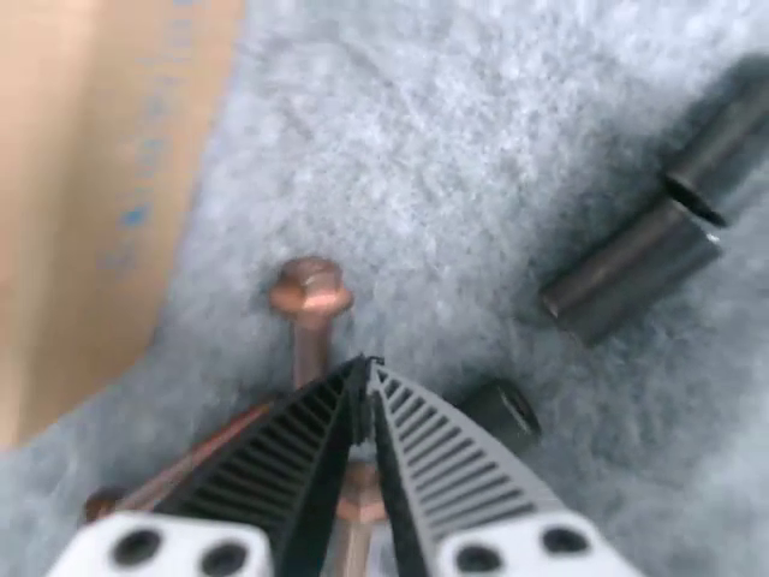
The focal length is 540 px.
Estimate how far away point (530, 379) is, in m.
0.137
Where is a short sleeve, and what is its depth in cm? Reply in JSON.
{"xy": [505, 412], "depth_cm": 12.7}
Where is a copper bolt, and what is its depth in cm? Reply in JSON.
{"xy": [311, 295], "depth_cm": 12.3}
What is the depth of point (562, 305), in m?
0.118
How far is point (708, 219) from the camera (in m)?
0.115
